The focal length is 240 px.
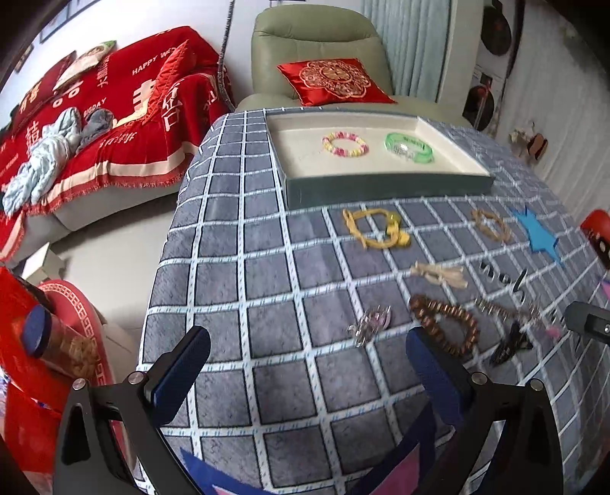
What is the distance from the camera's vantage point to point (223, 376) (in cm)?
12.3

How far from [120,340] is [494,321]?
639 millimetres

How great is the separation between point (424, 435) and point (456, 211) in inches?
8.79

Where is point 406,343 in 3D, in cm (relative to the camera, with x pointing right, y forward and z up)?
(4.8, 10.3, -4.1)

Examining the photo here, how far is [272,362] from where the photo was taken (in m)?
0.131

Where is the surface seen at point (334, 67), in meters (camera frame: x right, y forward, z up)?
(0.118, 0.778, 0.852)

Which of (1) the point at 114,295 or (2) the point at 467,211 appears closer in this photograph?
(2) the point at 467,211

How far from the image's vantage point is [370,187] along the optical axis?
210mm

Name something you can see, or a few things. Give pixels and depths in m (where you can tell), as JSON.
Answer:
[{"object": "green bangle", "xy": [409, 146]}, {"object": "red-covered sofa", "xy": [140, 149], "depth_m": 0.658}, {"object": "red cushion", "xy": [335, 80], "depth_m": 0.756}, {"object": "shallow tray", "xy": [384, 185], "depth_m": 0.210}, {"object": "yellow bracelet", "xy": [375, 228]}, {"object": "red stool", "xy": [63, 293]}]

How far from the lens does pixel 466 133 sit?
42.8 cm

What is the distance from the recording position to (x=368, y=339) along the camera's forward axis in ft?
0.456

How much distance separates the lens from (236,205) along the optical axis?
0.218 m

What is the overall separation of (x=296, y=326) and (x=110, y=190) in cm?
107.8

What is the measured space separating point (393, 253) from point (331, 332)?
0.084 m

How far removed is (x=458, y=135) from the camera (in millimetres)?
403

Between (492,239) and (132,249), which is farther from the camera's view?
(132,249)

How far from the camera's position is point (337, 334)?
14.1cm

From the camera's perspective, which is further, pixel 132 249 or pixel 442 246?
pixel 132 249
